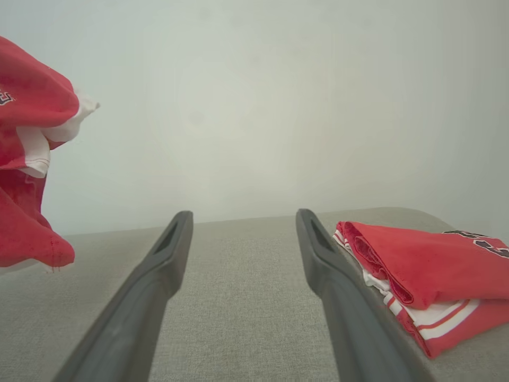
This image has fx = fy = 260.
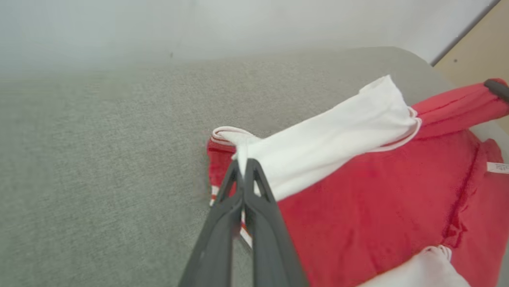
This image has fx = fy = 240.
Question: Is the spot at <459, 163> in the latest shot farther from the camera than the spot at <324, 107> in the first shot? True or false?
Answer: False

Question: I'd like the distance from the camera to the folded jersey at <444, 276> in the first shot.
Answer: 0.260 metres

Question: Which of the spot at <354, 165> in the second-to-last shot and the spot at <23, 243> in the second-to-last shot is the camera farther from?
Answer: The spot at <354, 165> in the second-to-last shot

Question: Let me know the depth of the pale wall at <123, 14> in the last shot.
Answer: 0.308 metres

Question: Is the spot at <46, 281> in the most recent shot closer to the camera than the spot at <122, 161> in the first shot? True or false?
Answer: True

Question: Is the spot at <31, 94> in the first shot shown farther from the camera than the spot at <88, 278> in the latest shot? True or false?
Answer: True

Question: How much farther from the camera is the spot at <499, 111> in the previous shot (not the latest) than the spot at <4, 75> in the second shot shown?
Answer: 0.282 metres

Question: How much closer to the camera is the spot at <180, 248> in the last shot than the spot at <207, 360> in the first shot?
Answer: 0.078 metres

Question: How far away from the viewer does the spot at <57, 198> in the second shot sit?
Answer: 0.134 metres

